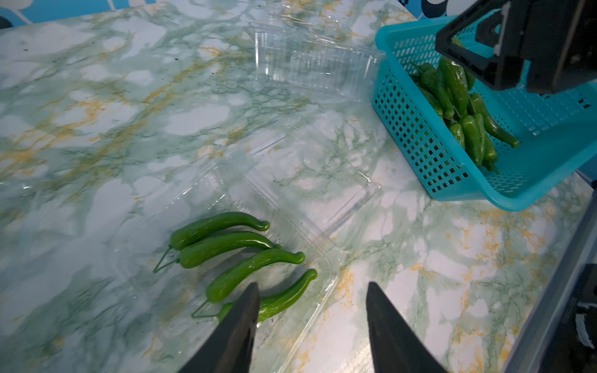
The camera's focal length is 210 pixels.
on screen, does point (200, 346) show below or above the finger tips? Point (200, 346) appears below the finger tips in the image.
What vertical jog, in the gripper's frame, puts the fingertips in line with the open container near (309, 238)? Go 9.5 cm down.
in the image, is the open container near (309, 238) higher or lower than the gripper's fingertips In the image, the open container near (309, 238) appears higher than the gripper's fingertips.
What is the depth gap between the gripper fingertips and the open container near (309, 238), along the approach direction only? Still 13.6 cm.
